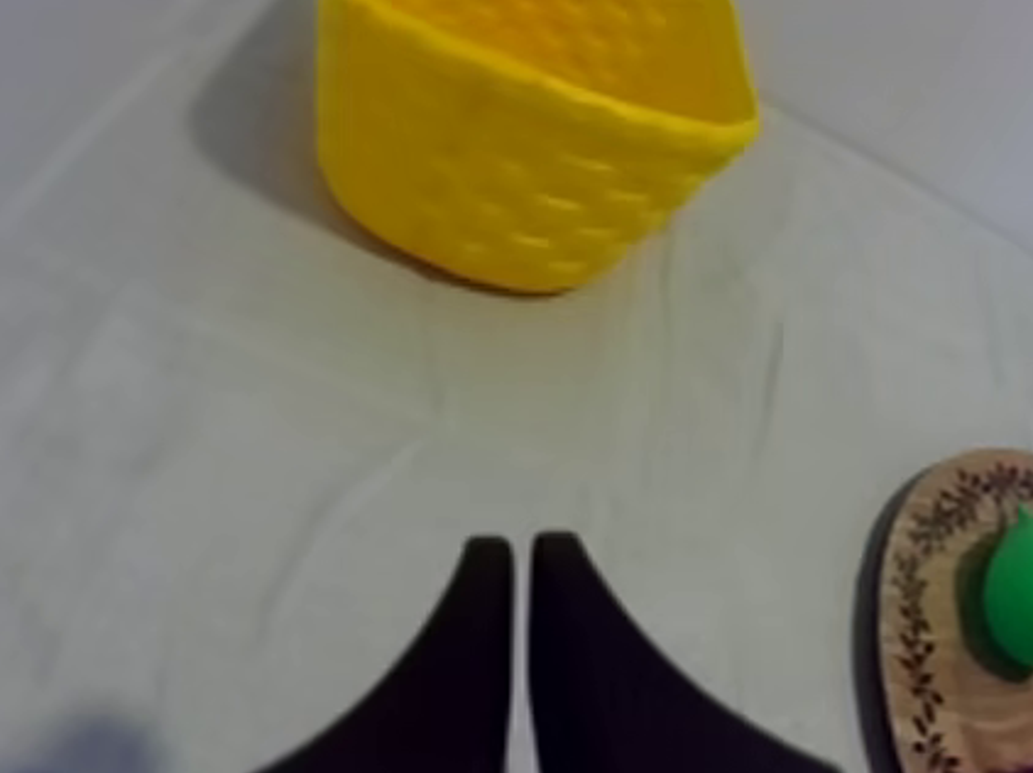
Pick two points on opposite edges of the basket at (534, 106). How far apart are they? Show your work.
Real size ≈ 18.9 cm
Opposite edges: (316, 112), (757, 112)
Apparent size = 757 - 316 = 441 px
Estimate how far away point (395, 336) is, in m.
0.40
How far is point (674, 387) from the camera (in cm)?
44.0
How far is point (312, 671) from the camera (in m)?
0.29
